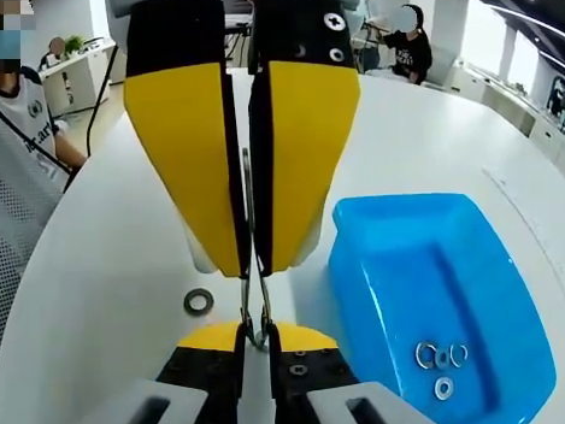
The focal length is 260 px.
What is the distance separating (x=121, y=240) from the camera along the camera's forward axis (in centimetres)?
17.2

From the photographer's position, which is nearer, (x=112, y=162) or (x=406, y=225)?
(x=406, y=225)

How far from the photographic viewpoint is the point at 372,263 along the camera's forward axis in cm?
17.4

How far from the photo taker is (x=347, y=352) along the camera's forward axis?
5.11 inches

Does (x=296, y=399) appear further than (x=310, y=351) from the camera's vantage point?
No

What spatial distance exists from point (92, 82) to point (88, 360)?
11.033 feet

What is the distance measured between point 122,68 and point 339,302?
4.227 m

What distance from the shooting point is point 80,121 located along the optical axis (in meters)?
2.074

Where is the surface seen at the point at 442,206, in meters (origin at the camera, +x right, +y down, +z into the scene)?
(0.119, -0.004, 0.162)

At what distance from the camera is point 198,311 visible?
14.1cm

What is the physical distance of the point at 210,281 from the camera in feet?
0.518

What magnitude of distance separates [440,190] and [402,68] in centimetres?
201.7

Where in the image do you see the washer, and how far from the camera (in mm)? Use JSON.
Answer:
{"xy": [199, 300], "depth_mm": 147}

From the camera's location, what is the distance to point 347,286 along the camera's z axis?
0.136m

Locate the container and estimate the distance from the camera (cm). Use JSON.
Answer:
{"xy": [475, 264], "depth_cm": 14.8}

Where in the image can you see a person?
[9, 59]

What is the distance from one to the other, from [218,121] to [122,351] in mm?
147

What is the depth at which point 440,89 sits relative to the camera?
1.614 m

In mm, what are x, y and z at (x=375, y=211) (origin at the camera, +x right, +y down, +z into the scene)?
(57, 0, 149)

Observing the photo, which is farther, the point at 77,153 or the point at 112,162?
the point at 77,153
